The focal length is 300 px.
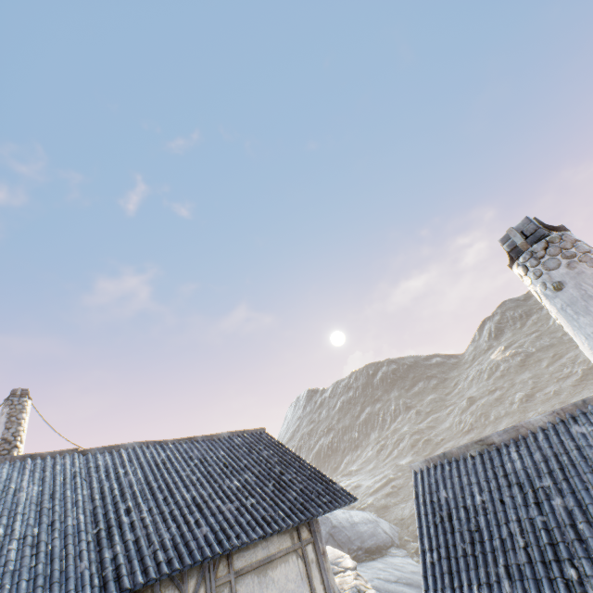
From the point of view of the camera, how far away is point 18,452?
9.52 metres

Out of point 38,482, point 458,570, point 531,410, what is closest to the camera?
point 458,570

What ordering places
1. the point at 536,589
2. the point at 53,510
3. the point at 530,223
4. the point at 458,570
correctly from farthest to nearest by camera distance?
1. the point at 53,510
2. the point at 458,570
3. the point at 536,589
4. the point at 530,223

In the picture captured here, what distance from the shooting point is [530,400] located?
4819cm

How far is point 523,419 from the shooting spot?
44.5 metres

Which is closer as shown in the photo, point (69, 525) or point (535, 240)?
point (535, 240)

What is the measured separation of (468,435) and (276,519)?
2243 inches

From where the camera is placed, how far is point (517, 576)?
449cm

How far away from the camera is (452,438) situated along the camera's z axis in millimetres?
53312

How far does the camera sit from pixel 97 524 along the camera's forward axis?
18.2ft

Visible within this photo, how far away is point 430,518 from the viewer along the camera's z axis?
6.19 metres

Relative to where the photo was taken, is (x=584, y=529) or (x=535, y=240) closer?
(x=535, y=240)

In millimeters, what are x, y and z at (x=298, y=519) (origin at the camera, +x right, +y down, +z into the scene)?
(52, 5011, 6668)

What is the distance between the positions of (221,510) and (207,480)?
1.26 meters

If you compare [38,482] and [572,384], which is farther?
[572,384]

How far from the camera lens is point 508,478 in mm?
5547

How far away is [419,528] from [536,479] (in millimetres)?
2569

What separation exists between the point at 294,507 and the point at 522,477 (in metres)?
4.81

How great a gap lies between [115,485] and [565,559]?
8.34 meters

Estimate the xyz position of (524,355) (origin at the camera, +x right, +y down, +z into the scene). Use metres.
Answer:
(50.94, 13.12, 66.12)

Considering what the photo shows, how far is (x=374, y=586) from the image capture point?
2150 centimetres

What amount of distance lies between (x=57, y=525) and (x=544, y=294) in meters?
8.58

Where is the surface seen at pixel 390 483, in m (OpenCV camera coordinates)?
(14.55, 28.89, 45.88)
